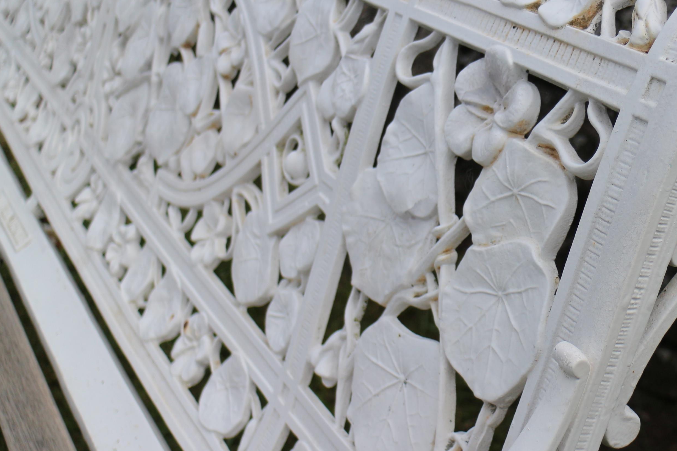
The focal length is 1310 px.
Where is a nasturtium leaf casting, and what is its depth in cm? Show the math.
Location: (496, 316)
Endpoints: (483, 399), (510, 239)
Size in pixels = √((510 - 483)² + (399 - 239)²) = 162 px
True size ≈ 9.7 cm
Depth = focal length × true size / size in pixels = 1310 × 9.7 / 162 = 78.4 cm
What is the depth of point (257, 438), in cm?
101.4
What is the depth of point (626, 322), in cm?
72.5
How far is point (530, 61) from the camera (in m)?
0.780
